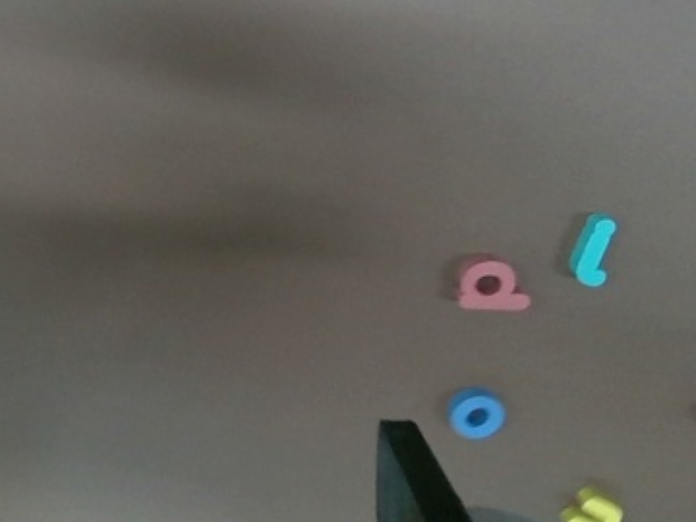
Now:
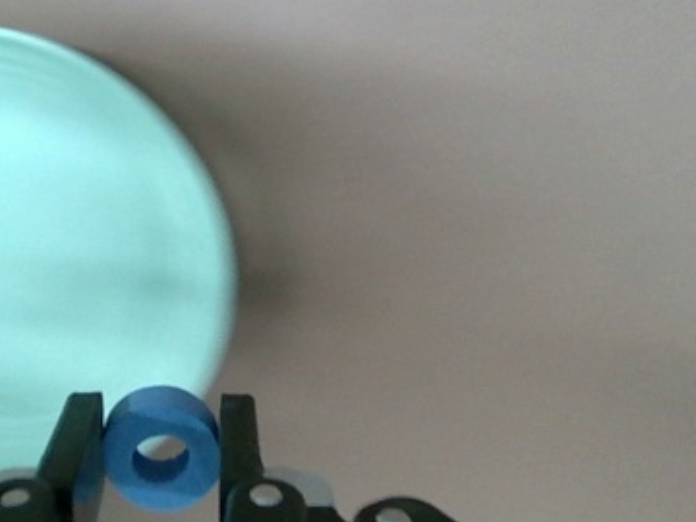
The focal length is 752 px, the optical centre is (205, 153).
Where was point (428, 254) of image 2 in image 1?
[40, 141]
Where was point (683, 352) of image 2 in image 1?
[294, 233]
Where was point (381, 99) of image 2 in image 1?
out of view
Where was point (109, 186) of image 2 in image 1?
out of view
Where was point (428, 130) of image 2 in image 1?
[20, 22]
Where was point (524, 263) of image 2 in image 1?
[131, 149]
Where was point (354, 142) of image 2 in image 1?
out of view
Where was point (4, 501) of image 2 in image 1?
on the gripper
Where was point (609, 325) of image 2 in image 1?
[221, 208]
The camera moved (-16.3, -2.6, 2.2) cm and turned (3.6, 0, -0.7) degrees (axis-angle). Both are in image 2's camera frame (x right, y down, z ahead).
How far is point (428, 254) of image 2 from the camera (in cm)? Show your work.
Same point in image 1: (40, 141)
Lens distortion: small
Corrected for the turn = (40, 141) rotated by (-3.6, 0, 0.7) degrees = (40, 186)
Disparity in x = 40 − 428 = -388 px
Pixels from centre = 40 − 205 = -165 px
Depth = (focal length × move right − pixels from centre × move ahead) / disparity = (752 × (-16.3) − (-165) × 2.2) / (-388) = (-12257.6 − (-363)) / (-388) = -11894.6 / (-388) = 30.7 cm
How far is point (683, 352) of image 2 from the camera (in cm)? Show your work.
Same point in image 1: (294, 233)
Lens distortion: small
Corrected for the turn = (294, 233) rotated by (-3.6, 0, 0.7) degrees = (293, 282)
Disparity in x = 293 − 683 = -390 px
Pixels from centre = 293 − 205 = 88 px
Depth = (focal length × move right − pixels from centre × move ahead) / disparity = (752 × (-16.3) − 88 × 2.2) / (-390) = (-12257.6 − 193.6) / (-390) = -12451.2 / (-390) = 31.9 cm
